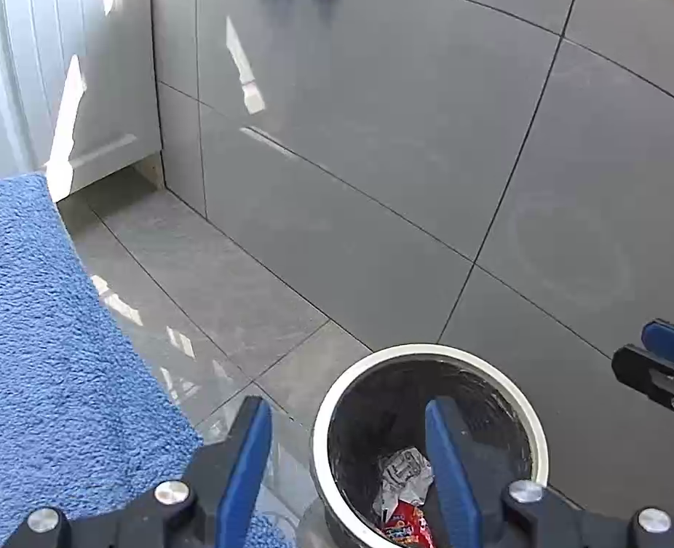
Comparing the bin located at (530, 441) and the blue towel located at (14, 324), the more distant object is the bin.
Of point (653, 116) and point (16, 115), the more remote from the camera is point (16, 115).
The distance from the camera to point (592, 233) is 41.6 cm.
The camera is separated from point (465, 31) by 39.8 cm.
